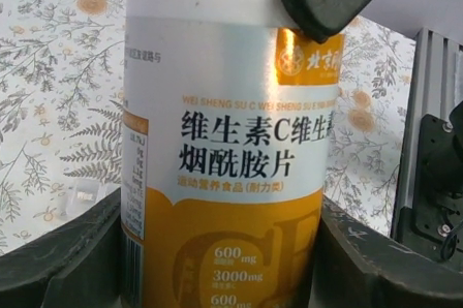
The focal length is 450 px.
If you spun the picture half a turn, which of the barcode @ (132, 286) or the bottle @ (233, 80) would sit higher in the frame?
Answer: The barcode.
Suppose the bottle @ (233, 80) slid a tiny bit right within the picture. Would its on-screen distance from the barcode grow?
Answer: Yes.
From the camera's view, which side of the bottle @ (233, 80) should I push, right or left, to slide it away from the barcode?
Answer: Left.
